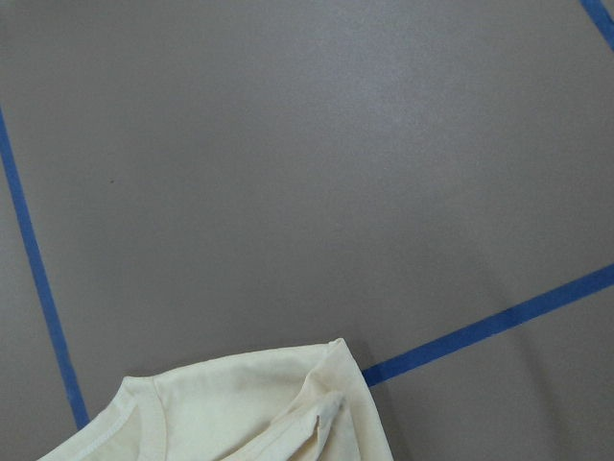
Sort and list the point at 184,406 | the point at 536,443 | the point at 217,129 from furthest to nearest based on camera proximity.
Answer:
the point at 217,129 → the point at 184,406 → the point at 536,443

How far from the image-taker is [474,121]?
26.7 centimetres

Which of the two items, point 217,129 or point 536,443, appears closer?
point 536,443

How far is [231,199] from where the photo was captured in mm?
293

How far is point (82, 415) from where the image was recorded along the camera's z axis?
0.952 feet

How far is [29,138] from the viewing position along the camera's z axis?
0.336m

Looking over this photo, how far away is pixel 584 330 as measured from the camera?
23.6 cm

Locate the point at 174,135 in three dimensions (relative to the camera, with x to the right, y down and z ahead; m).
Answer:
(-0.094, -0.065, 0.310)

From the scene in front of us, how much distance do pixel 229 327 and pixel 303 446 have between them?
3.22 inches

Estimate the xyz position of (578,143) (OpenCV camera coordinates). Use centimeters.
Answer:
(15.4, -4.9, 25.2)

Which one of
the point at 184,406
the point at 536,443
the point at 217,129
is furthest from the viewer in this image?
the point at 217,129

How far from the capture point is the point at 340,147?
283 millimetres

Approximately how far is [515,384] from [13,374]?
0.323m

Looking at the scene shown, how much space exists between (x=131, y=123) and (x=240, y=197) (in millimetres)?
102

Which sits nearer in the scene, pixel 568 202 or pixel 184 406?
pixel 568 202

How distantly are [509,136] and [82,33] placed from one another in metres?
0.319

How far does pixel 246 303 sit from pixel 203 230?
2.25 inches

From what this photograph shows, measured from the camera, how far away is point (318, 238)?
27.6 cm

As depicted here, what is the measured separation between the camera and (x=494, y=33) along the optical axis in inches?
10.76

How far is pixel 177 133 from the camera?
1.016 feet

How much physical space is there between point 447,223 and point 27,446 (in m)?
0.310

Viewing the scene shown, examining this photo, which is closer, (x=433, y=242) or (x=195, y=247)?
(x=433, y=242)

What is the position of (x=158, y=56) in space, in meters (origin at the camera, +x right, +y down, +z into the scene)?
(-0.109, -0.126, 0.323)
